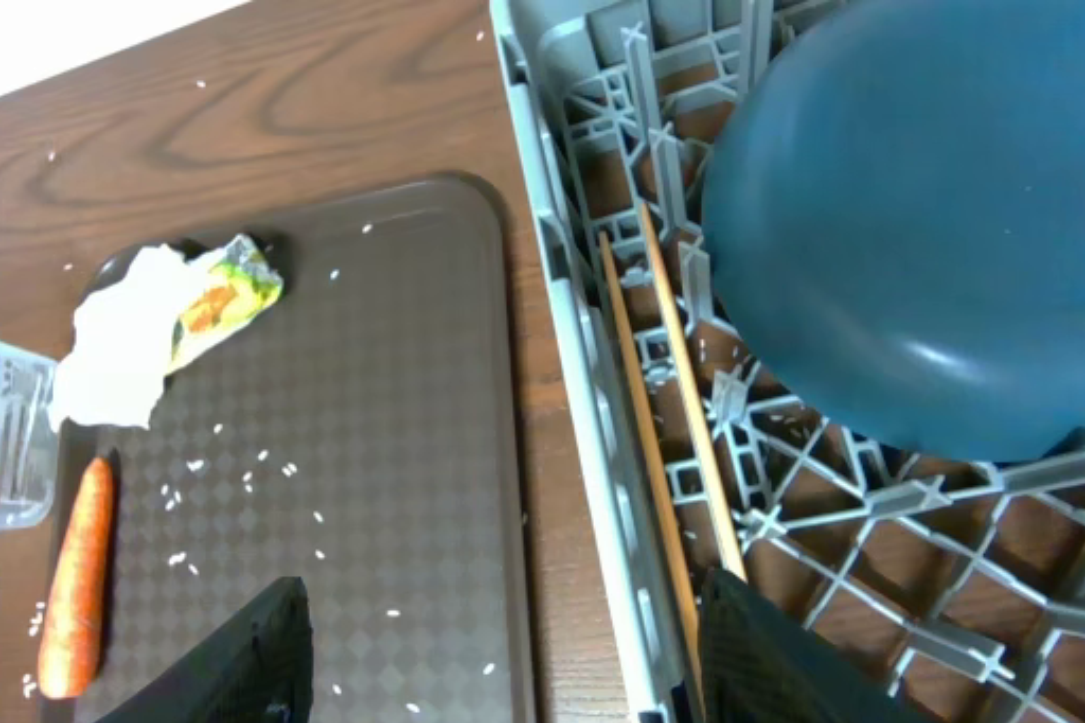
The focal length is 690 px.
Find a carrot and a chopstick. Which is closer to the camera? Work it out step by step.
Carrot: pixel (70, 645), depth: about 38.7 cm
Chopstick: pixel (725, 533), depth: about 30.5 cm
Depths: 30.5 < 38.7
Closer to the camera: chopstick
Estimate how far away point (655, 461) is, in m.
0.318
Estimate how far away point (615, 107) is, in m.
0.379
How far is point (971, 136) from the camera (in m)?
0.232
